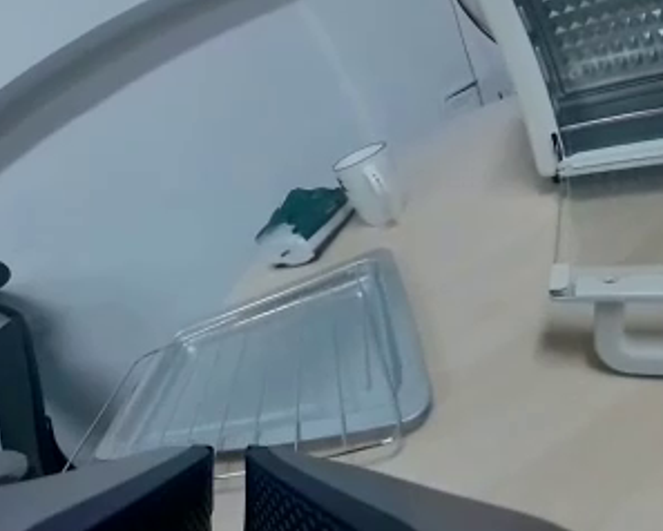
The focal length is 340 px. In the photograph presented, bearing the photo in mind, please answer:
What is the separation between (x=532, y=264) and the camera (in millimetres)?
272

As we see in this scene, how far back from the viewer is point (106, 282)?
0.949 meters

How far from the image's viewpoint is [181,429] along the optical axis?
26.9cm

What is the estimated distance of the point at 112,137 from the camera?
0.896 meters

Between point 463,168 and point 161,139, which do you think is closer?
point 463,168

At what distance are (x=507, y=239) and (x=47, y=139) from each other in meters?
1.196

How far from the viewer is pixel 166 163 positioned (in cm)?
99.8

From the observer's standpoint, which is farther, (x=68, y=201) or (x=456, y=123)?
(x=68, y=201)

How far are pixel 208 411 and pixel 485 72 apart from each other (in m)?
1.719

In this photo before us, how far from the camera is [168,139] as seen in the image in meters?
0.990

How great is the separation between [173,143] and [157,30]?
40.8cm

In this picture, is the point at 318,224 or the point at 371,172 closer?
the point at 371,172

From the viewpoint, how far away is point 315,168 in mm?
1277

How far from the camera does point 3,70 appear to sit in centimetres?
58.2

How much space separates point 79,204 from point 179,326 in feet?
1.806

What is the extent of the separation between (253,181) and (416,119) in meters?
0.740

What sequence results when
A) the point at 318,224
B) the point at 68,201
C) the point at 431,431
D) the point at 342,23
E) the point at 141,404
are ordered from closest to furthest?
the point at 431,431 → the point at 141,404 → the point at 318,224 → the point at 68,201 → the point at 342,23

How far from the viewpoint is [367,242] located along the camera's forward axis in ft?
1.460

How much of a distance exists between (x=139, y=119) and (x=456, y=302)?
3.566 feet

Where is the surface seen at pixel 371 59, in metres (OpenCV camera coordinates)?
(0.188, -0.800, 1.256)

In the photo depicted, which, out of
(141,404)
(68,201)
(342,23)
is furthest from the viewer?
(342,23)

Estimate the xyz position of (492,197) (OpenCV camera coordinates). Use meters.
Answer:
(0.186, -0.077, 0.390)

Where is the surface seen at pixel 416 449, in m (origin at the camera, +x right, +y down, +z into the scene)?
(0.052, 0.103, 0.183)
